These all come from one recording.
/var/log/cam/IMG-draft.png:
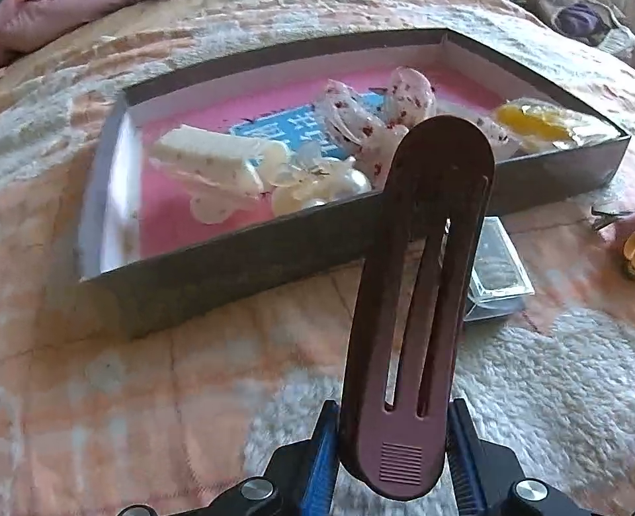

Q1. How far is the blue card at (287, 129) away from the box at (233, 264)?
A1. 0.140 m

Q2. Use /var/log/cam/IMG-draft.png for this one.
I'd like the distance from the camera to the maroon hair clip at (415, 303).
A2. The depth is 0.113 m.

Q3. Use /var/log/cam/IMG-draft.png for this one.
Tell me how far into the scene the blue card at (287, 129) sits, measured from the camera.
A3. I'd estimate 0.265 m.

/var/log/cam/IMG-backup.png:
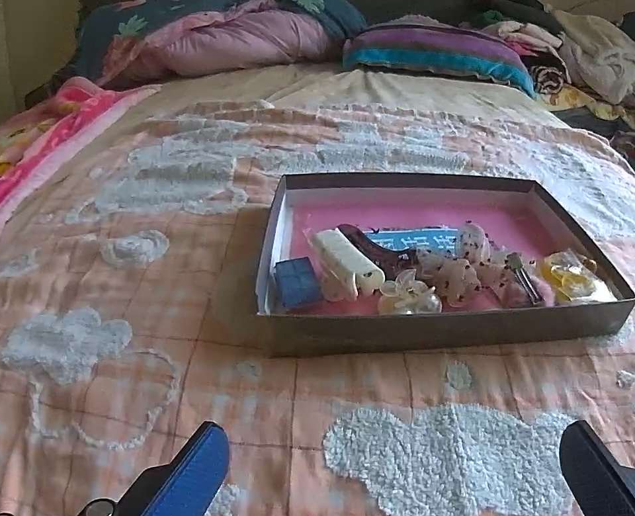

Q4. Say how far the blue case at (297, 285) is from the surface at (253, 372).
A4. That's roughly 0.074 m.

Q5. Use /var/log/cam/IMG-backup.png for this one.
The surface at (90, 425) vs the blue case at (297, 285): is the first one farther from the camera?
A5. no

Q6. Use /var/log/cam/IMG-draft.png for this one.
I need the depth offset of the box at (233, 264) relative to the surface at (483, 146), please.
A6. The box at (233, 264) is 0.047 m farther back.

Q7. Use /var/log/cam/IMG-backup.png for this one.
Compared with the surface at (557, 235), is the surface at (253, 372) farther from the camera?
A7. no

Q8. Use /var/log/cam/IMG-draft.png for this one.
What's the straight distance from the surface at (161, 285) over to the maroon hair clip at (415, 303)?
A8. I get 0.096 m.

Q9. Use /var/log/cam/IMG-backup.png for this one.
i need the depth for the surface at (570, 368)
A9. I'd say 0.258 m.

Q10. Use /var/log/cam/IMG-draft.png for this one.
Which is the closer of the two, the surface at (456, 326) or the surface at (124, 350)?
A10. The surface at (456, 326) is nearer.

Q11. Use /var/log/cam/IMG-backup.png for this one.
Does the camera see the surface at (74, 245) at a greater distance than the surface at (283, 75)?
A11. no

